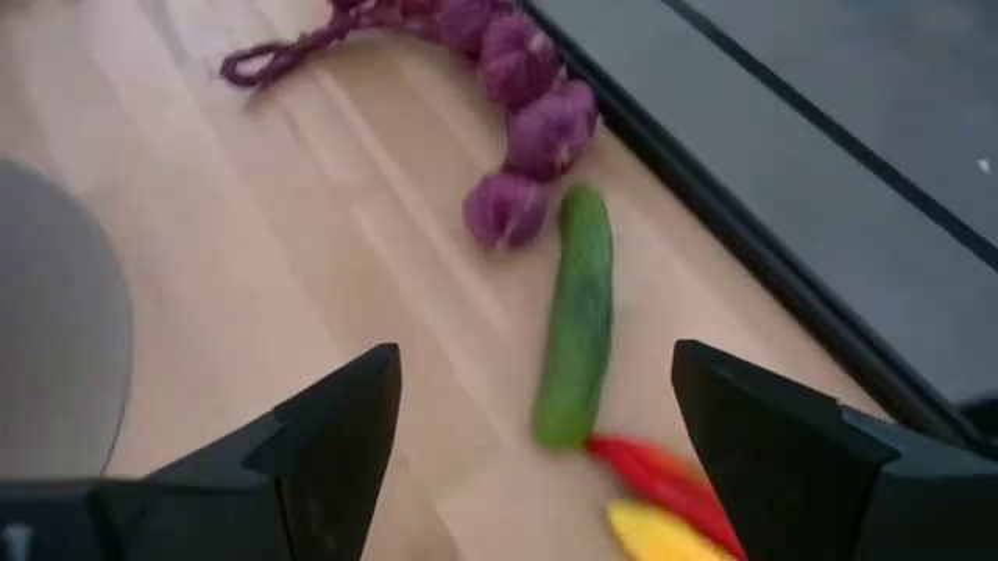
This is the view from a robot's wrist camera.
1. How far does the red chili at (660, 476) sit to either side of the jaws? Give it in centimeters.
7.0 right
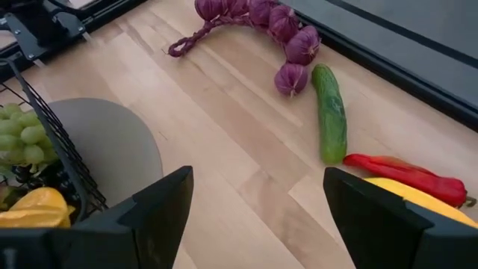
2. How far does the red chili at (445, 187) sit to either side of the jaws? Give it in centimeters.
22.0 right
